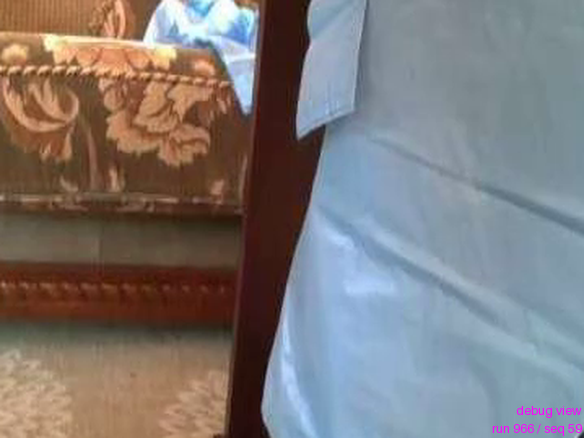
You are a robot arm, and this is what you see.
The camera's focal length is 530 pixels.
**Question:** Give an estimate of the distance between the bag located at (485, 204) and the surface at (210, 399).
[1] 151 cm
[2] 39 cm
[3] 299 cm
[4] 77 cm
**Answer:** 4

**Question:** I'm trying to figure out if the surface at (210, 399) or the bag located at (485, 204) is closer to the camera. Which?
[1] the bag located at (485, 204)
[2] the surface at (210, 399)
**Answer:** 1

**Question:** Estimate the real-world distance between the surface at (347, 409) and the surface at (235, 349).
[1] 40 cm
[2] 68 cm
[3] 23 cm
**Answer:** 1

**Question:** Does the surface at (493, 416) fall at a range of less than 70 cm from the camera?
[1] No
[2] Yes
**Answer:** 2

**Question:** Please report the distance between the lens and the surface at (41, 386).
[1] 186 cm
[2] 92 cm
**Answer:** 2

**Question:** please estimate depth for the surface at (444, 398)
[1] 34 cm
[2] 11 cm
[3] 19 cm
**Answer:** 1

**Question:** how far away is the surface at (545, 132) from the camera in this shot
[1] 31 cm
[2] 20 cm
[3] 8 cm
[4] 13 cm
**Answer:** 1

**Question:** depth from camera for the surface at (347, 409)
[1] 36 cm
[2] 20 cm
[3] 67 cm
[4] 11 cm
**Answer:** 1

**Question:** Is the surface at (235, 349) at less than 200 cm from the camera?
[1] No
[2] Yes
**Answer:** 2

